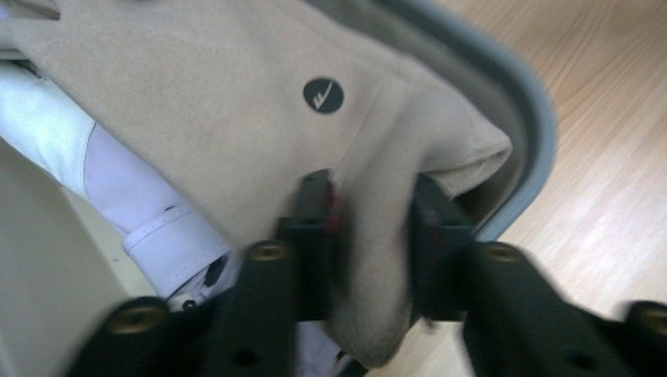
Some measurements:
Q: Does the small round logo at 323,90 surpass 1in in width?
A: no
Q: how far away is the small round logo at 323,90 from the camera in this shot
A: about 11.9cm
